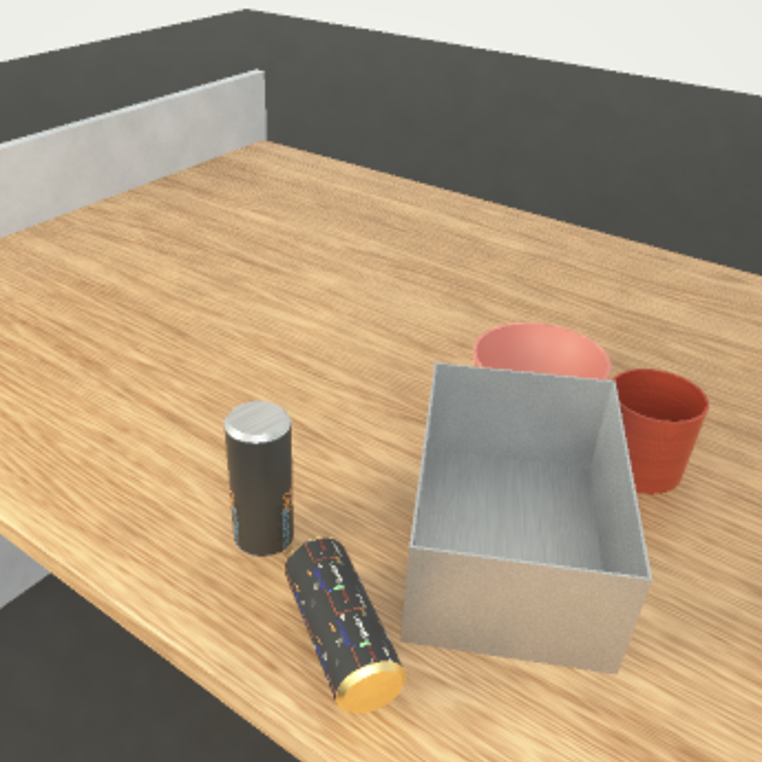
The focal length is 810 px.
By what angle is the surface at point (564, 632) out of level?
about 90°

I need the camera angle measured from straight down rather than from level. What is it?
about 56°

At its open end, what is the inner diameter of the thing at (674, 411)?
about 83 mm

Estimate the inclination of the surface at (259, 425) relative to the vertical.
about 88°

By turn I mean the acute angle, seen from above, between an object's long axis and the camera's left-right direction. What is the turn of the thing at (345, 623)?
about 68°

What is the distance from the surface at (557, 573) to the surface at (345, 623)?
about 152 mm

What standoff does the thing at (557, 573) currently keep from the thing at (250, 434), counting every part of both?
about 104 mm

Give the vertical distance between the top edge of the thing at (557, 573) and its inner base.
about 102 mm

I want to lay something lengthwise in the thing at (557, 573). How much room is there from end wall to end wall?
about 239 mm

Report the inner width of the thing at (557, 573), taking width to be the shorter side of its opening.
about 159 mm

